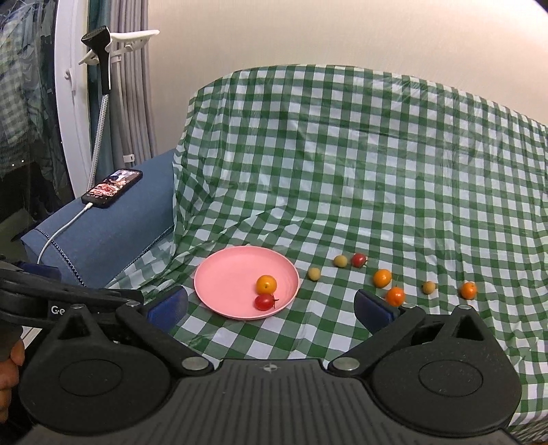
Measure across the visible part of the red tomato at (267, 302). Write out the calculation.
Real size ≈ 3.6 cm
Opposite edges: (254, 302), (275, 302)
Size in pixels = 275 − 254 = 21 px
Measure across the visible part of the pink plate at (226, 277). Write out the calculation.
Real size ≈ 19.8 cm
Opposite edges: (194, 287), (299, 278)
Size in pixels = √((299 − 194)² + (287 − 278)²) = 105 px
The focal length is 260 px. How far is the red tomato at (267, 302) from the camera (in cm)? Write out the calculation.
Depth = focal length × real size / size in pixels = 260 × 3.6 / 21 = 44.6 cm
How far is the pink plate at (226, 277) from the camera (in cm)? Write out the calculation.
Depth = focal length × real size / size in pixels = 260 × 19.8 / 105 = 49.0 cm
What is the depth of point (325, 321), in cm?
41.3
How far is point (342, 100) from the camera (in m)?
0.67
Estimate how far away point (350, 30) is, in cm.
64.4
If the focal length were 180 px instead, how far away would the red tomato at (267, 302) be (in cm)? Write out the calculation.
Depth = focal length × real size / size in pixels = 180 × 3.6 / 21 = 30.9 cm
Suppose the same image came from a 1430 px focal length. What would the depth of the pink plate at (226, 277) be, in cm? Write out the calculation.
Depth = focal length × real size / size in pixels = 1430 × 19.8 / 105 = 269.7 cm
